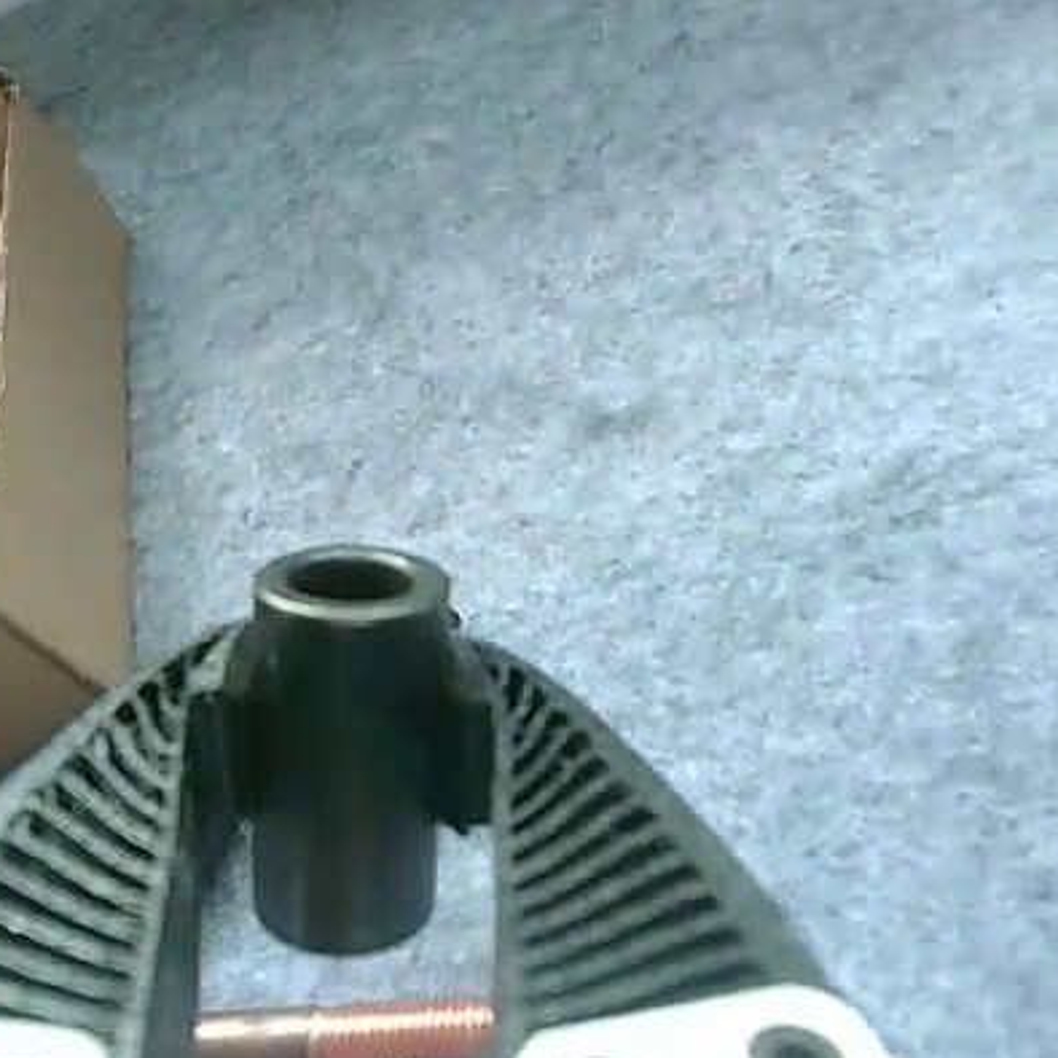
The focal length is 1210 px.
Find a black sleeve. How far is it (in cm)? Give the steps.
Location: (337, 734)
Edges: (339, 547), (384, 950)
Size in the image = sqrt((384 - 339)^2 + (950 - 547)^2) = 406 px
Real size ≈ 3.7 cm
Depth = focal length * real size / size in the image = 1210 * 3.7 / 406 = 11.0 cm
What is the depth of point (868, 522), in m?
0.203
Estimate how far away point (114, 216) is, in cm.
32.1
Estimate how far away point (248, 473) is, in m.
0.259
